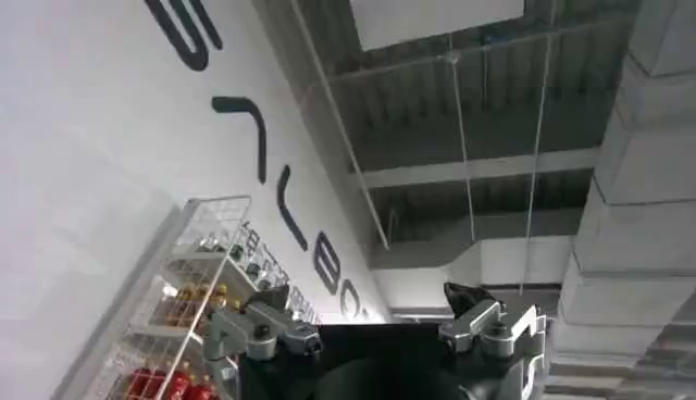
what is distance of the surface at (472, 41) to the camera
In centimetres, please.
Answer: approximately 174.2cm
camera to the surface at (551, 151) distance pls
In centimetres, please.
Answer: approximately 179.9cm
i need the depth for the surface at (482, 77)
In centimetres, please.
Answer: approximately 187.3cm
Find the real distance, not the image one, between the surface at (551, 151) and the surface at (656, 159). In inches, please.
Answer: approximately 18.2in
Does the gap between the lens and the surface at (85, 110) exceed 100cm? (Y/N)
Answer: N
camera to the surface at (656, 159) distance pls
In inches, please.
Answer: approximately 54.4in
